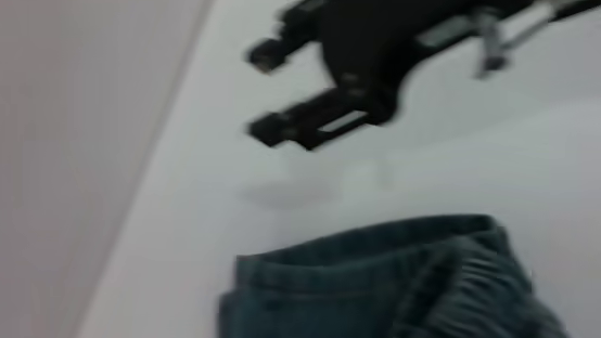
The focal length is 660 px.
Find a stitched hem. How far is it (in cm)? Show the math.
Position in the image: (362, 243)
Opposite edges: (241, 286), (501, 229)
Span in pixels = √((501 - 241)² + (286 - 229)²) = 266 px
Actual span ≈ 15.7 cm
Depth = focal length · actual span / span in pixels = 660 · 15.7 / 266 = 39.0 cm
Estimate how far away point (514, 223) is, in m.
0.40
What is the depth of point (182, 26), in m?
0.53
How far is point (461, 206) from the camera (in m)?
0.41
